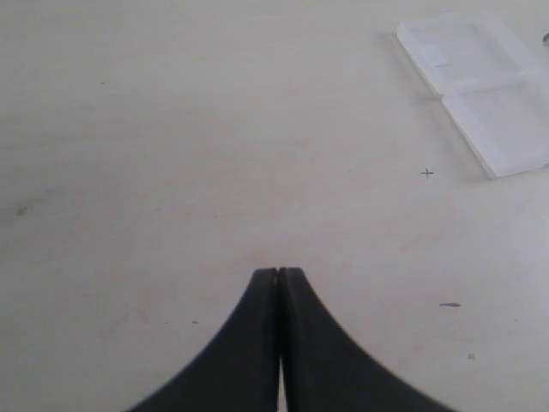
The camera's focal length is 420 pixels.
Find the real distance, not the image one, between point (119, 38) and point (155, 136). 12.5 cm
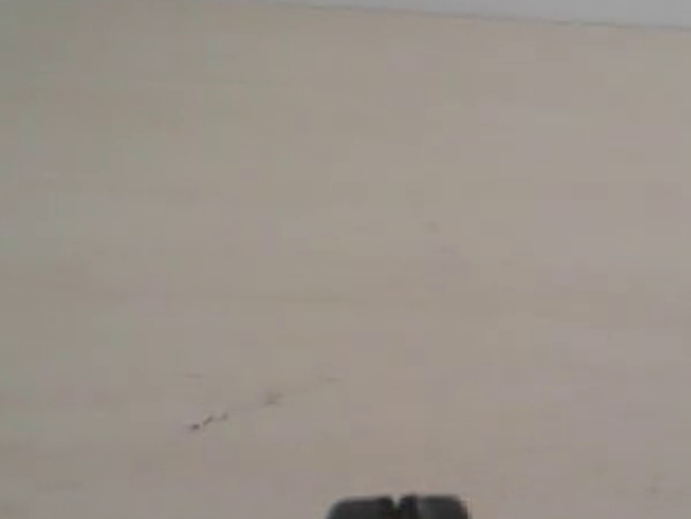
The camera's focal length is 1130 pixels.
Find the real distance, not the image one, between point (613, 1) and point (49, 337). 41.2 cm
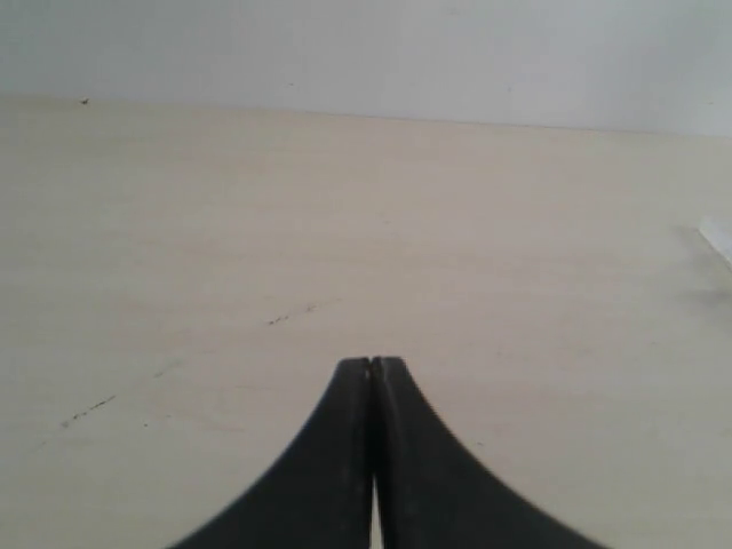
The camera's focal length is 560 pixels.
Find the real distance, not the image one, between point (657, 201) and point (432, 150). 22.6 cm
